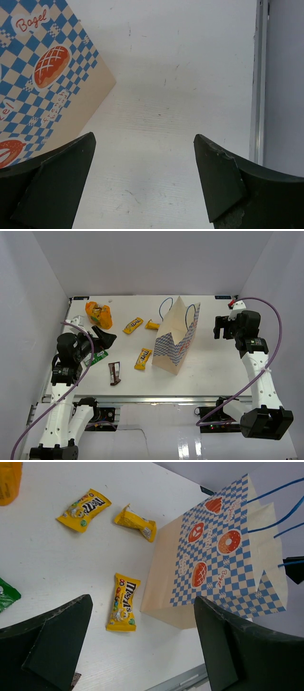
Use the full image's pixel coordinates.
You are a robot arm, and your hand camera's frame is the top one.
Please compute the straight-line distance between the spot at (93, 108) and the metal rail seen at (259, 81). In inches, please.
14.2 in
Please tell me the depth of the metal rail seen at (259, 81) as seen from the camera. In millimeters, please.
411 mm
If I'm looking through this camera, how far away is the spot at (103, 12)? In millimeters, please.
403 mm
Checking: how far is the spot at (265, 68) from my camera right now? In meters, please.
0.421 m
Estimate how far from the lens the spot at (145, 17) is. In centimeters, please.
40.6 cm
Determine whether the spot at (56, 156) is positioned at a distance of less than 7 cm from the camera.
no
